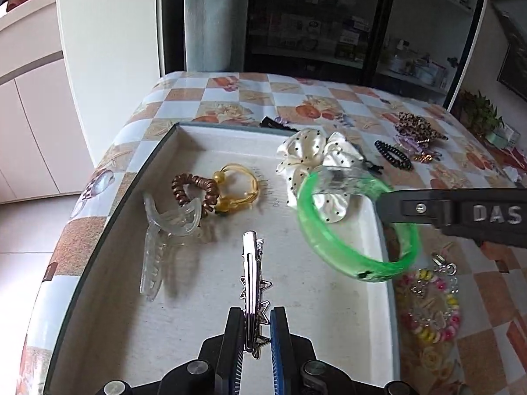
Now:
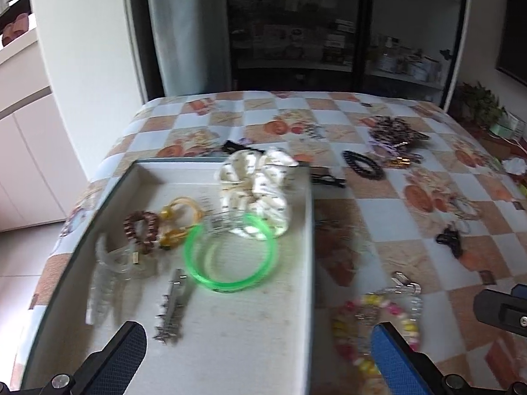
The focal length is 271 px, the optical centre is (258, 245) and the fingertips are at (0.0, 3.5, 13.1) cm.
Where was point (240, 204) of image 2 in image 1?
[301, 181]
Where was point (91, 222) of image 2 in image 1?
[132, 182]
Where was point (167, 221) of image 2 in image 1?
[220, 186]
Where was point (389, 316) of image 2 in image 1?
[436, 291]
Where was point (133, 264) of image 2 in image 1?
[196, 226]
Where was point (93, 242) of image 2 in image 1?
[136, 203]
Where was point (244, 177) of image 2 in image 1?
[310, 156]
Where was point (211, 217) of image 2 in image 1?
[266, 187]
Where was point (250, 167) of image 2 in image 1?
[316, 147]
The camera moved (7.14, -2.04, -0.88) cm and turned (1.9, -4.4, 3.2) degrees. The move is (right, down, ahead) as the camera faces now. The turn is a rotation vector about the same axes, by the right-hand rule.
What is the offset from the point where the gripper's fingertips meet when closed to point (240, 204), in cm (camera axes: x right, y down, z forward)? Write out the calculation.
Same point in image 1: (301, 181)
Lens distortion: small
Corrected for the turn = (301, 181) rotated by (-1.9, 4.4, -3.2) degrees = (319, 187)
Parallax in x = 319 - 240 = 79 px
Pixels from centre = 319 - 258 = 61 px
Depth = (focal length * move right - pixels from centre * move ahead) / parallax = (271 * 7.14 - 61 * (-0.88)) / 79 = (1934.94 - (-53.68)) / 79 = 1988.62 / 79 = 25.2 cm
Right of the camera = (x - centre x) * depth / focal length = (240 - 258) * 25.2 / 271 = -1.7 cm
Down from the camera = (y - centre y) * depth / focal length = (204 - 245) * 25.2 / 271 = -3.8 cm
Offset = (right, down, depth) - fingertips = (-1.7, -3.8, 25.2) - (0.0, 3.5, 13.1) = (-1.7, -7.3, 12.1) cm
Between the fingers? no
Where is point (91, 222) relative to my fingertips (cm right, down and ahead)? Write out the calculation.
Same point in image 1: (132, 182)
Lens distortion: too large to triangulate
Estimated depth: about 23.1 cm
Right of the camera: about -16.5 cm
Down from the camera: about -2.3 cm
Offset = (right, down, depth) - fingertips = (-16.5, -2.3, 23.1) - (0.0, 3.5, 13.1) = (-16.5, -5.8, 10.0) cm
Between the fingers? no
